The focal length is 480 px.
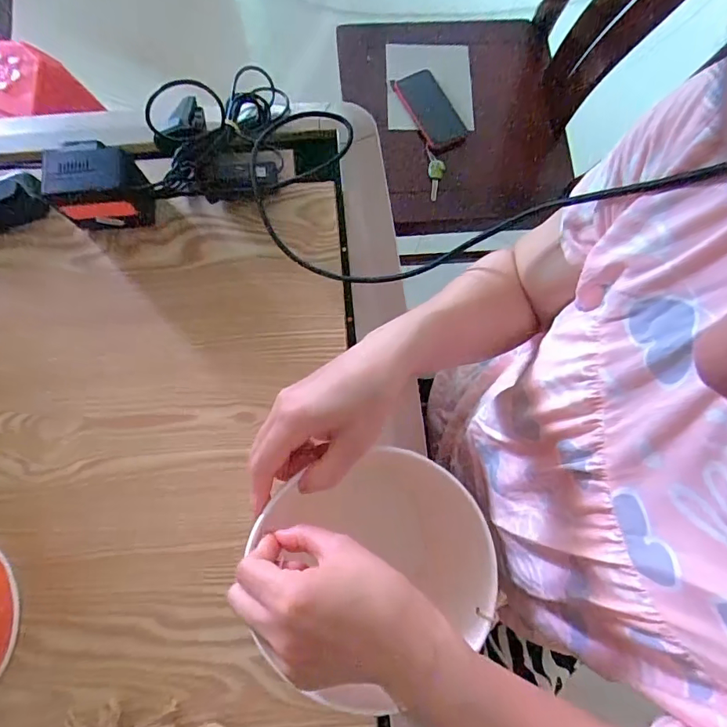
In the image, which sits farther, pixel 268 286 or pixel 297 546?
pixel 268 286

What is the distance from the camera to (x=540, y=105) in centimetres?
87.2

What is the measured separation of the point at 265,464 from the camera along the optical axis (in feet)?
0.998

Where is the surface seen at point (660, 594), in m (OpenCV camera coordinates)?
(0.176, 0.137, 0.283)

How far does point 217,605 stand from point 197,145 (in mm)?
437

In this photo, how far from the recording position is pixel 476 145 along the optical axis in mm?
904

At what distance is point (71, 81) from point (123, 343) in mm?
592

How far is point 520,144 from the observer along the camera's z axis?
0.898m

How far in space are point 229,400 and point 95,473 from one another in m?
0.143

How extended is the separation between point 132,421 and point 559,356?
1.279ft

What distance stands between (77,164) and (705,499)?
548 mm

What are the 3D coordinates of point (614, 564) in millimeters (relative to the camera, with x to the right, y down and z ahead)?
(165, 132, 314)

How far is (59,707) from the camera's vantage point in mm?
408

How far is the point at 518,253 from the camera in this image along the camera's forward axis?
0.417 meters

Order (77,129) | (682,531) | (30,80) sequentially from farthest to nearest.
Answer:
(30,80), (77,129), (682,531)

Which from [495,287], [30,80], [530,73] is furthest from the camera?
[530,73]

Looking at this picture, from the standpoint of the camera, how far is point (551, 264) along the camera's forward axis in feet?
1.203

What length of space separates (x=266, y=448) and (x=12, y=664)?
1.120 feet

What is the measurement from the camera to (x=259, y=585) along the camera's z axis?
264 millimetres

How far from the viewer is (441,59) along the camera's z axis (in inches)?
36.11

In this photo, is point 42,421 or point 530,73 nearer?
point 42,421

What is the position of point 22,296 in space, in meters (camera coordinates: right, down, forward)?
(-0.353, -0.069, 0.494)
